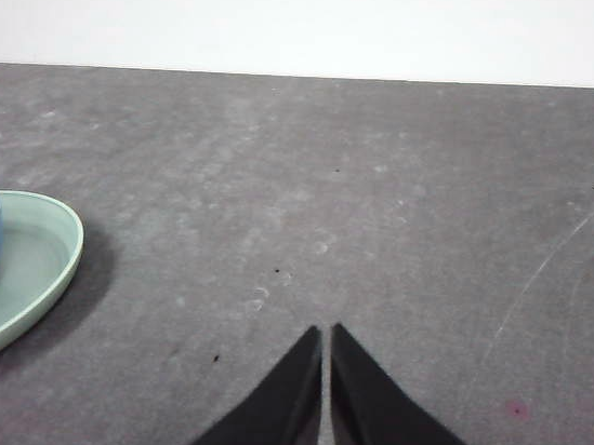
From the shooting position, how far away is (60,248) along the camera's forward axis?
0.351 metres

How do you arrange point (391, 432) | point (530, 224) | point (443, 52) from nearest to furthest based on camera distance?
1. point (391, 432)
2. point (530, 224)
3. point (443, 52)

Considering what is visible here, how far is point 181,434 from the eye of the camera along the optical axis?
0.234m

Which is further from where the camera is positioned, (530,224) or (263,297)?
(530,224)

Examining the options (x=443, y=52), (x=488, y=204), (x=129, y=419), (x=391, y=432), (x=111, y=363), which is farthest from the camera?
(x=443, y=52)

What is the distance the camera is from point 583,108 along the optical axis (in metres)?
0.567

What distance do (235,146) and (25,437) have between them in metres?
0.338

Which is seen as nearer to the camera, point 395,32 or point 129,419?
point 129,419

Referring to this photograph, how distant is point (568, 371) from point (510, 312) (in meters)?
0.047

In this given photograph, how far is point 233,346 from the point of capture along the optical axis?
0.280 metres

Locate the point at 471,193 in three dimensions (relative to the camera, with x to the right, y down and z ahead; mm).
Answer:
(150, -25, 412)

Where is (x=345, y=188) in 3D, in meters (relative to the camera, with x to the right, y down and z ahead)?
(0.043, -0.030, 0.429)

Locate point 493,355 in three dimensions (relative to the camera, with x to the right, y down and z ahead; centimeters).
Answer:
(10.8, 7.3, 26.3)

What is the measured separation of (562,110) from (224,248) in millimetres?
445

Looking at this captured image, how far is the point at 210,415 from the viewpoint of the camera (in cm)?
24.2

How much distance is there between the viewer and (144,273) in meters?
0.339

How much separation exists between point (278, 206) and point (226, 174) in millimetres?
80

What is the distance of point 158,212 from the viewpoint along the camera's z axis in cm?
40.8

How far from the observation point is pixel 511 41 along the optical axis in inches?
24.33

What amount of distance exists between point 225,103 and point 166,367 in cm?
42.7

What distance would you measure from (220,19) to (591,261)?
56.6cm

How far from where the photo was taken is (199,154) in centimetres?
50.0

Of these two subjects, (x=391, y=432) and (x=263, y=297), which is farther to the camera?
(x=263, y=297)
